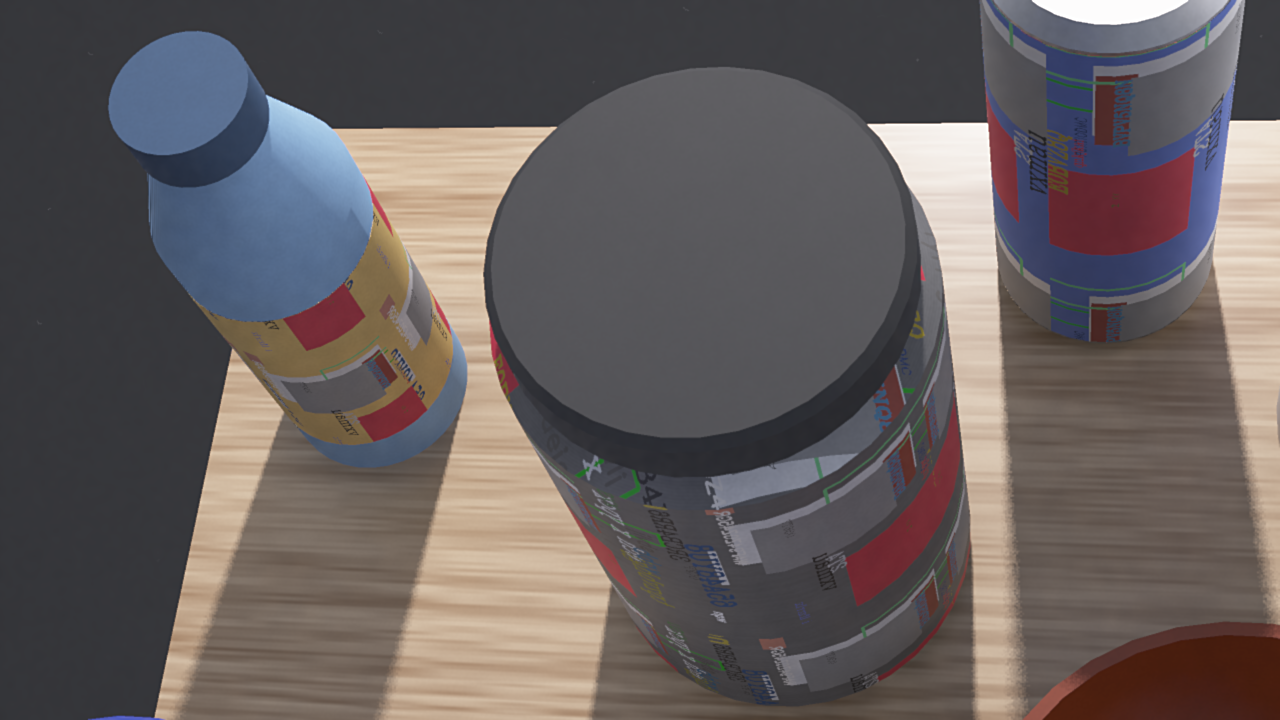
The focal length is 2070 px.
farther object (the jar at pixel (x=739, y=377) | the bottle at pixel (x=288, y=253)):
The bottle
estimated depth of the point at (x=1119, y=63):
400 millimeters
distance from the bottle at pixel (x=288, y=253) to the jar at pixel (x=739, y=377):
129 millimeters
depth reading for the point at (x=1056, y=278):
486 millimeters
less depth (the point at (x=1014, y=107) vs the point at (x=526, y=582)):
The point at (x=1014, y=107)
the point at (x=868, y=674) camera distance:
472 millimeters
